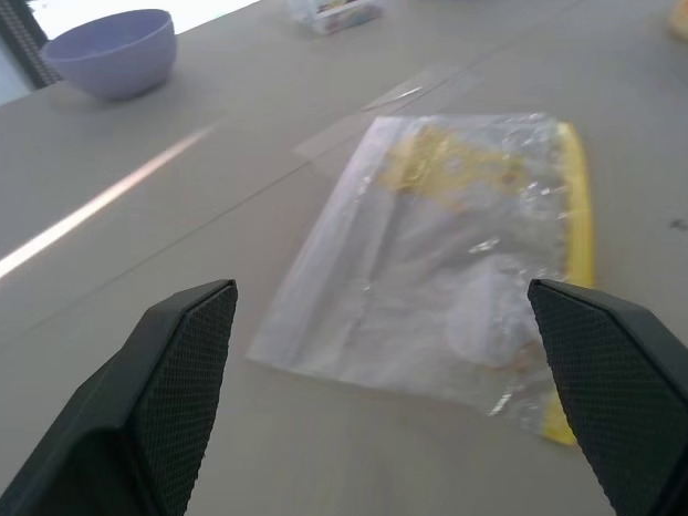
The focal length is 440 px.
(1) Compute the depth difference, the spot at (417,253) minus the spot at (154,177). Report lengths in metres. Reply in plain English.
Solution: Approximately -0.101 m.
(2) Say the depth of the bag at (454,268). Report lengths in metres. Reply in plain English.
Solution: About 0.220 m.
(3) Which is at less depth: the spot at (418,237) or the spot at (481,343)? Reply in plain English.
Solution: The spot at (481,343) is closest.
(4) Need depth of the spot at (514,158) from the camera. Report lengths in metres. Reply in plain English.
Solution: I'd say 0.270 m.
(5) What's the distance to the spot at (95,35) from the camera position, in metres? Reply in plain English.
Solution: Depth: 0.461 m.
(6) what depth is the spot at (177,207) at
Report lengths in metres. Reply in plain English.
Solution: Approximately 0.300 m.
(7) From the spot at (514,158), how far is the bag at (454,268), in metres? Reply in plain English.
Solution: Roughly 0.098 m in a straight line.
